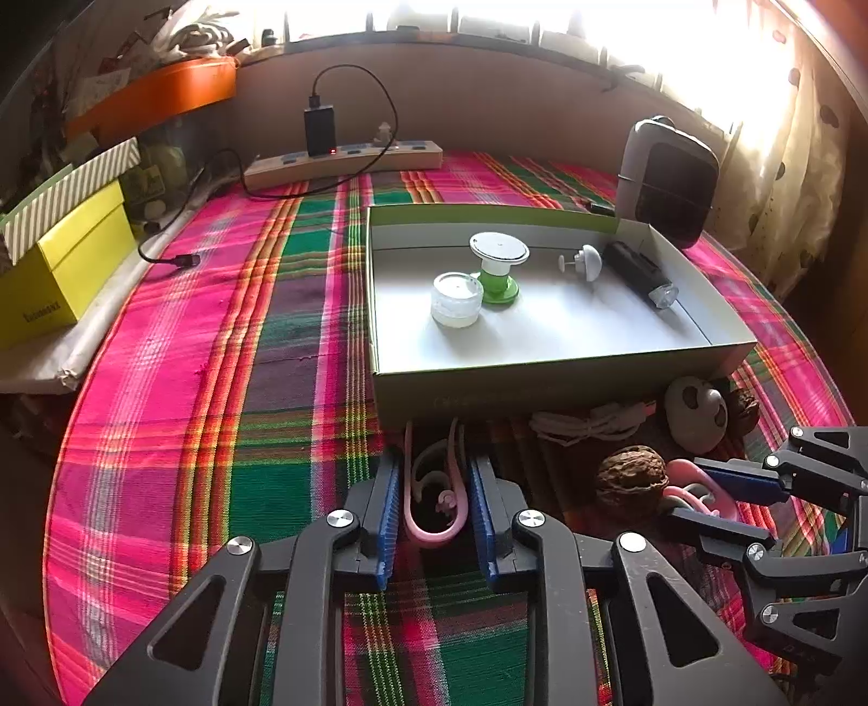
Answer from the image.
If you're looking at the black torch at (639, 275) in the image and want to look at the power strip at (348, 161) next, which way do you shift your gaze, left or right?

left

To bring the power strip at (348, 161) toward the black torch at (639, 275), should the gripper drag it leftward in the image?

no

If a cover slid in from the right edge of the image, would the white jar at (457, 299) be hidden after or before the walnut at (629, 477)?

after

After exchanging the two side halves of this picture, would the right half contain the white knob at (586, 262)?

no

